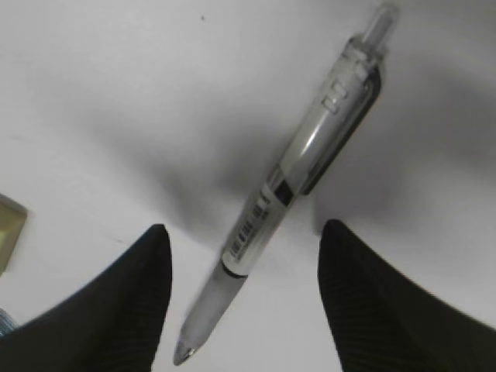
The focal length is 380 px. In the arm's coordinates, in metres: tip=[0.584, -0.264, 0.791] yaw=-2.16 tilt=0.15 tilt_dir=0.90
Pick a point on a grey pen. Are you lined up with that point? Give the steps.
Grey pen: pixel (287, 187)
Spot straight below the gripper: (248, 240)
Offset right in the picture ≈ 0.012 m
Offset up in the picture ≈ 0.020 m
Picture right, in the arm's axes = (cos(yaw), sin(yaw)) = (cos(-2.16), sin(-2.16)) = (-0.556, -0.831)
Picture up, in the arm's axes = (-sin(yaw), cos(yaw)) = (0.831, -0.556)
Move = offset right × picture right + offset up × picture up = 0.012 × (-0.556, -0.831) + 0.020 × (0.831, -0.556) = (0.010, -0.021) m
Goal = tip + move = (0.584, -0.264) + (0.010, -0.021) = (0.594, -0.285) m
Distance to move = √(0.010² + (-0.021)²) = 0.023 m
Lined up (within 0.02 m)? 0.023 ≥ 0.02, so no
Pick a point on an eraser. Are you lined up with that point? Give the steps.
Eraser: pixel (9, 225)
Spot straight below the gripper: (248, 240)
Offset right in the picture ≈ -0.083 m
Offset up in the picture ≈ 0.001 m
Picture right, in the arm's axes = (cos(yaw), sin(yaw)) = (cos(-2.16), sin(-2.16)) = (-0.556, -0.831)
Picture up, in the arm's axes = (-sin(yaw), cos(yaw)) = (0.831, -0.556)
Move = offset right × picture right + offset up × picture up = -0.083 × (-0.556, -0.831) + 0.001 × (0.831, -0.556) = (0.047, 0.068) m
Goal = tip + move = (0.584, -0.264) + (0.047, 0.068) = (0.631, -0.196) m
Distance to move = √(0.047² + 0.068²) = 0.083 m
Lined up (within 0.02 m)? 0.083 ≥ 0.02, so no
